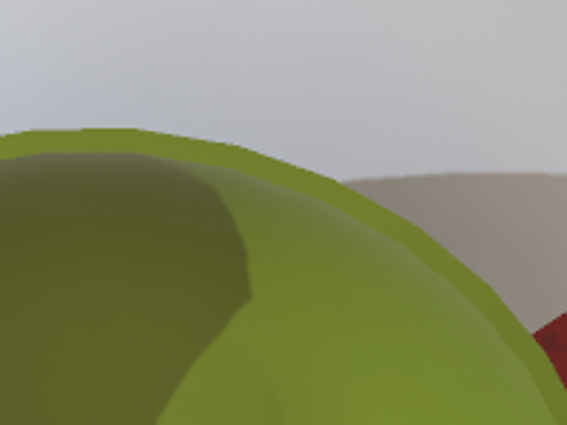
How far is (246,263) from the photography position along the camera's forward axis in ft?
0.465

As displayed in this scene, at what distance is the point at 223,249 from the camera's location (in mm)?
140

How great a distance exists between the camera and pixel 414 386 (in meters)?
0.143

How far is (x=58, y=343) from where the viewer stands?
150 mm
